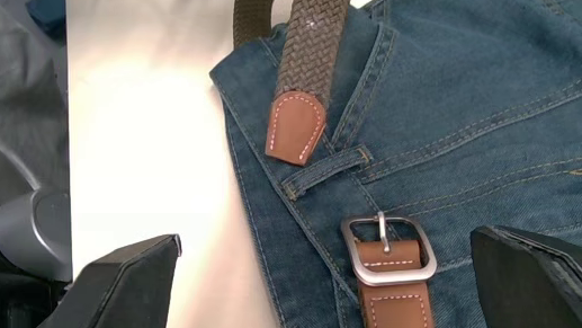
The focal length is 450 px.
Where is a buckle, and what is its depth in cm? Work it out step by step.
Location: (390, 250)
Opposite edges: (351, 256), (429, 241)
Size in pixels = sqrt((429 - 351)**2 + (256 - 241)**2) = 79 px
Physical size ~ 3.8 cm
Depth = focal length * physical size / size in pixels = 450 * 3.8 / 79 = 21.6 cm
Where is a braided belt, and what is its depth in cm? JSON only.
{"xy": [309, 21], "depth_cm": 23.7}
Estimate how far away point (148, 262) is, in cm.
8.3
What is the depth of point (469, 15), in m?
0.289
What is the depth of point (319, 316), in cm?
21.8
